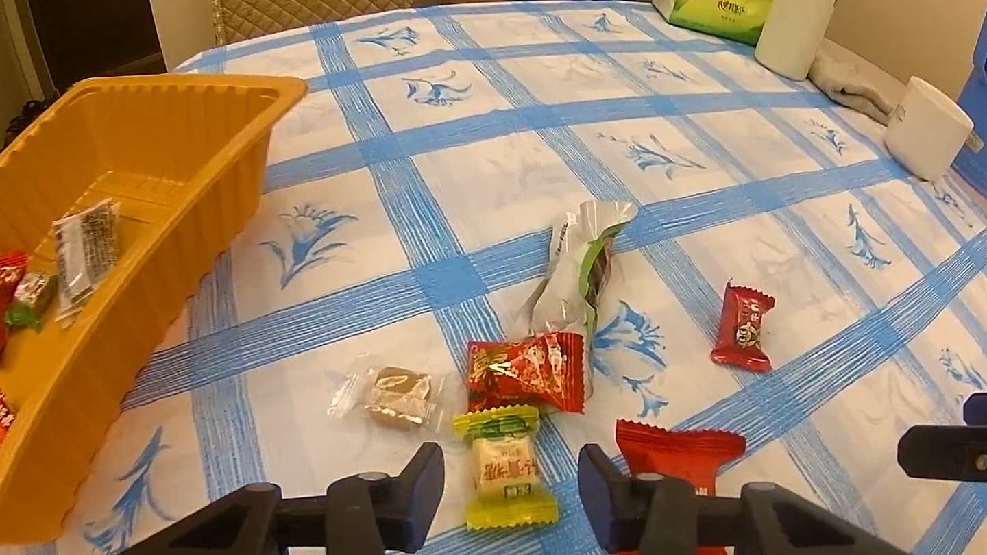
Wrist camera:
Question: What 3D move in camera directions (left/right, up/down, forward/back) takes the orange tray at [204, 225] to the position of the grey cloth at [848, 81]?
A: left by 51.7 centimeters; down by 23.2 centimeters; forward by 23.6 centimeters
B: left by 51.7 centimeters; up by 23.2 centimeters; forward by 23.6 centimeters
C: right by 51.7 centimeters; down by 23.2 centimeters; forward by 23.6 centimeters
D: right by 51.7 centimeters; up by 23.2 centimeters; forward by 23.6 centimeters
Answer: D: right by 51.7 centimeters; up by 23.2 centimeters; forward by 23.6 centimeters

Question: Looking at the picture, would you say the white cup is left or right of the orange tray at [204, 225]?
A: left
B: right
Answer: B: right

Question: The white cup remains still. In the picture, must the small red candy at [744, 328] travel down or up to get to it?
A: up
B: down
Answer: A: up

